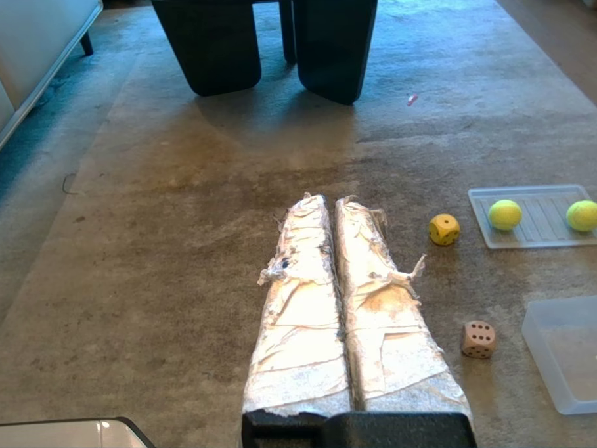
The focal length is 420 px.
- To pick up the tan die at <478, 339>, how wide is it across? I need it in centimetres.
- 5.8 cm
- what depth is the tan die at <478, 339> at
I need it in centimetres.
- 73.0 cm
